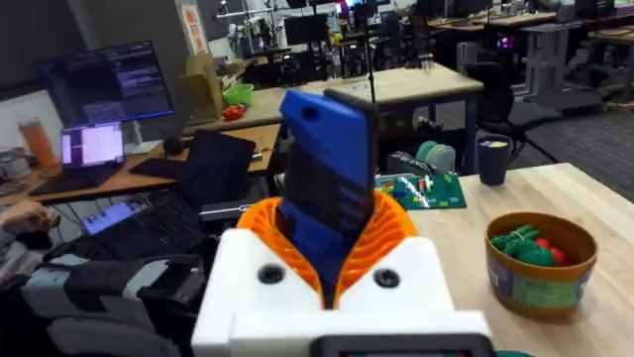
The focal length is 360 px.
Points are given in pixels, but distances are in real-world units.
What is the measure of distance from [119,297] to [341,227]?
1.136ft

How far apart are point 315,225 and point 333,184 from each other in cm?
1.6

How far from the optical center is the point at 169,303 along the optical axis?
1.148ft

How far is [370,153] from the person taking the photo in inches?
4.62

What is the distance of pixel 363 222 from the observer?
0.403 feet

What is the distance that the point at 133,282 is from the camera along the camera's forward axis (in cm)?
37.4

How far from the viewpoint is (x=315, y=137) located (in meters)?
0.120

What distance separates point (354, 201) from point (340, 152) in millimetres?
17

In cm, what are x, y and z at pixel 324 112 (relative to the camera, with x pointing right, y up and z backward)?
(0.1, 2.0, -11.7)

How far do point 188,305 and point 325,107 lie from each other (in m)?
0.302

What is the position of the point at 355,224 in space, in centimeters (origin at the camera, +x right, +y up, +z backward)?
(1.1, -1.7, -12.3)

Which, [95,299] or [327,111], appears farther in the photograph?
[95,299]

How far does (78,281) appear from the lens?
39.9 cm

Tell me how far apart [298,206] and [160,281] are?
0.304 metres

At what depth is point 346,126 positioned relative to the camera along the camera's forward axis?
0.383ft

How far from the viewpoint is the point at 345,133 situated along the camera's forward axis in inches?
4.61

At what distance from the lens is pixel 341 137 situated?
11.8 cm

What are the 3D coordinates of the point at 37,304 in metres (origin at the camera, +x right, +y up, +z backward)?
(-0.336, -0.156, -0.427)

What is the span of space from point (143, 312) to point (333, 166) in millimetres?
341
